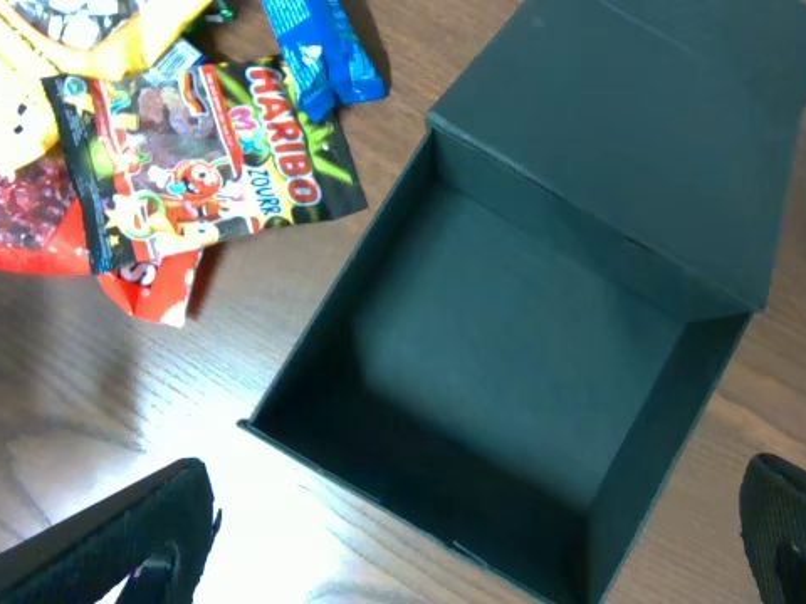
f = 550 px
Operator: Camera's view: is rightward or leftward the way to push the barcode at column 180, row 59 so it ends up touching the blue foil packet at column 326, row 57?
Robot: rightward
Operator: Suppose the barcode at column 180, row 59 and the blue foil packet at column 326, row 57 swapped positions. From the camera's view, which side of the blue foil packet at column 326, row 57 would the barcode at column 180, row 59 sit on, left or right?
Robot: right
